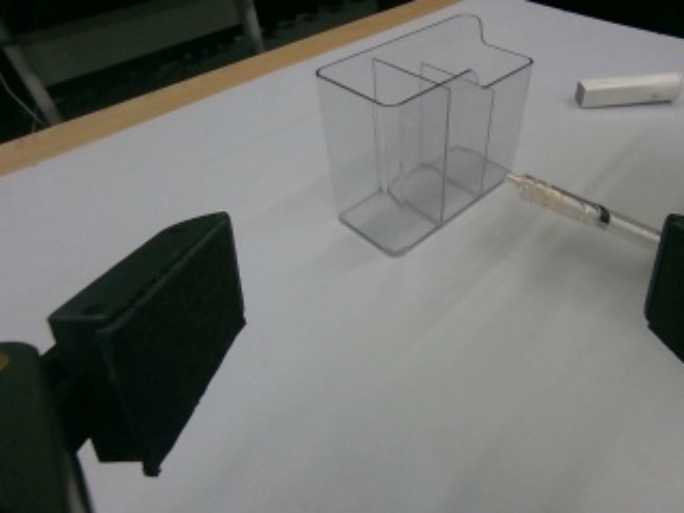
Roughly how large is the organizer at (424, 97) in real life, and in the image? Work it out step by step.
Actual span ~ 13.2 cm
Edges: (332, 171), (524, 98)
Apparent span = sqrt((524 - 332)**2 + (171 - 98)**2) = 205 px
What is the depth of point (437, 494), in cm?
19.3
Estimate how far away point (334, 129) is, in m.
0.261
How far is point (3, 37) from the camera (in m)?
1.275
